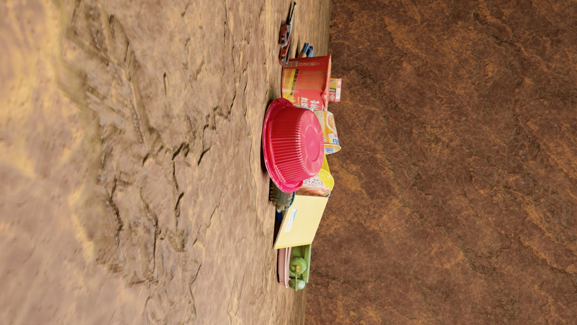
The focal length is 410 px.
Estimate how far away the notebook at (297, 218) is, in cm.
109.6
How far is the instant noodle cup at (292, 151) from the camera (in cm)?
83.1
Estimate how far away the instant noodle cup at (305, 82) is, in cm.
99.2
